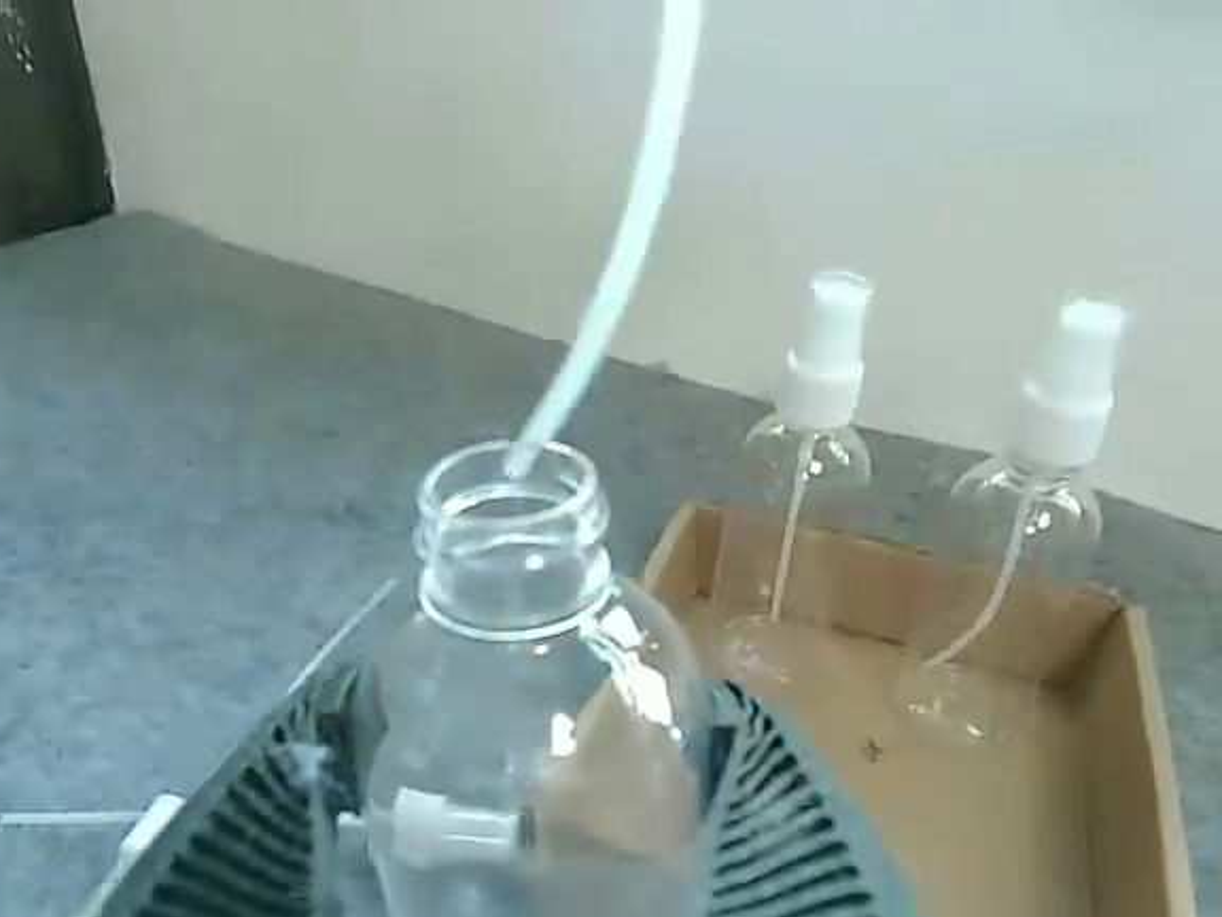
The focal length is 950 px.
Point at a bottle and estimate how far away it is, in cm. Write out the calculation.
Position in the image: (539, 784)
Opposite edges: (388, 726), (708, 739)
Apparent size = √((708 − 388)² + (739 − 726)²) = 320 px
True size ≈ 3.5 cm
Distance from the camera = focal length × true size ÷ apparent size = 950 × 3.5 ÷ 320 = 10.4 cm
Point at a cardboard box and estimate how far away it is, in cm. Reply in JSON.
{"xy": [1040, 850], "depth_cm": 27.7}
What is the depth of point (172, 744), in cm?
30.2
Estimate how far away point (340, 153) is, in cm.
58.2
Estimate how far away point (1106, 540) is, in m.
0.408
